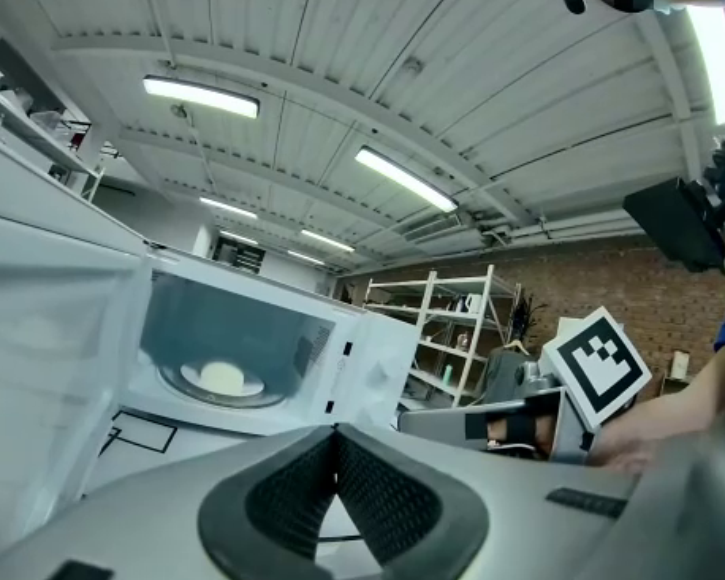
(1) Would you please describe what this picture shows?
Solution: A gripper with dark textured fingers faces a white microwave with a pale item on a plate inside, in a workshop-like room with a brick wall, shelves, ceiling lights and a person's arm beside a black-and-white square marker on the right.
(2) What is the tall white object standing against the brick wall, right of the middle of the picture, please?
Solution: It is a white shelving unit with items on its shelves.
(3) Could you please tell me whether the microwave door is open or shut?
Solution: Open
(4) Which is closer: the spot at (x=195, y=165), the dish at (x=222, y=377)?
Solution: The nearer one is the dish at (x=222, y=377).
